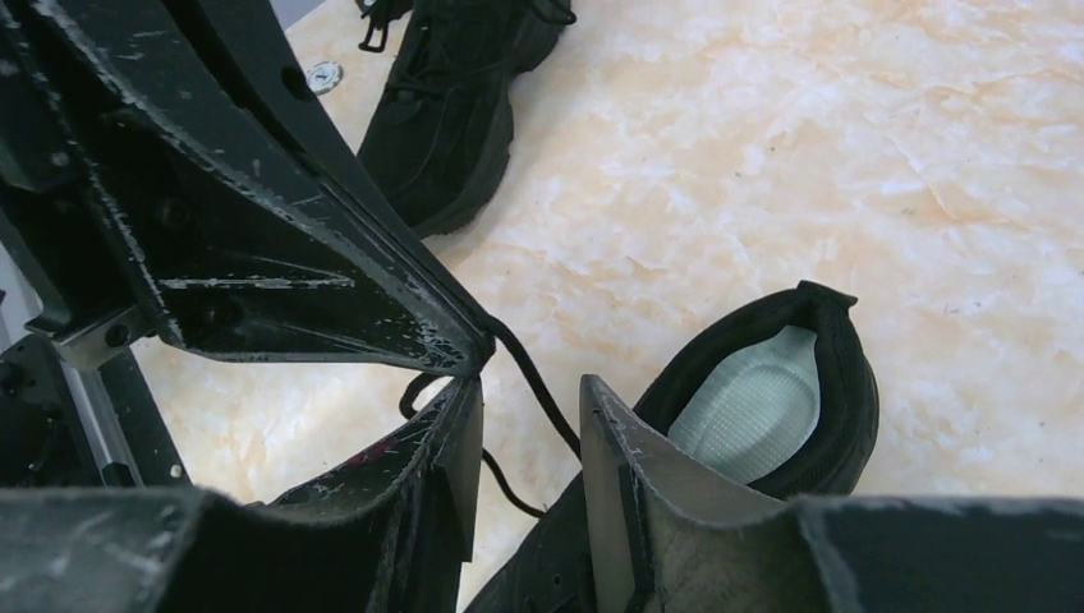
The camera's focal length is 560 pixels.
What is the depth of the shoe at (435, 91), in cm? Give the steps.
Physical size ≈ 9.1 cm
Endpoints: (390, 70), (511, 126)
Apparent size = sqrt((511 - 390)^2 + (126 - 70)^2) = 133 px
Distance from the camera = focal length * physical size / apparent size = 560 * 9.1 / 133 = 38.3 cm
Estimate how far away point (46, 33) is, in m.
0.10
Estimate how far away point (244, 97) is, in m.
0.12
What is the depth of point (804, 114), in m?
0.37
